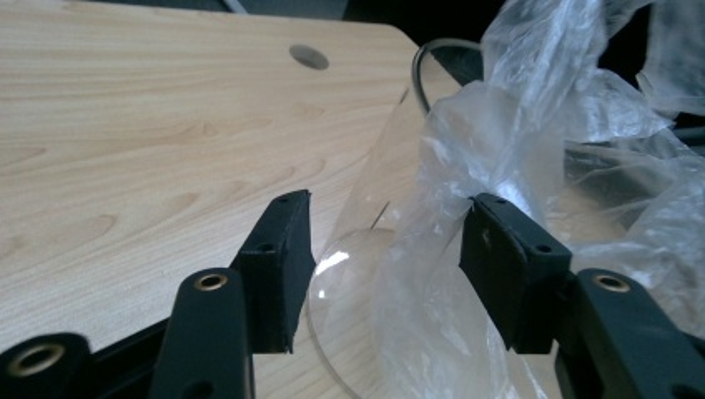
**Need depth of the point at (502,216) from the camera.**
3.3 in.

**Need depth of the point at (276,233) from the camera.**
3.1 in.

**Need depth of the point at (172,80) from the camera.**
12.2 in.

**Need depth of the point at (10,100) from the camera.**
9.3 in.

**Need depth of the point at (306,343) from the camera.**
8.5 in.

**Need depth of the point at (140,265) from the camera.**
8.1 in.

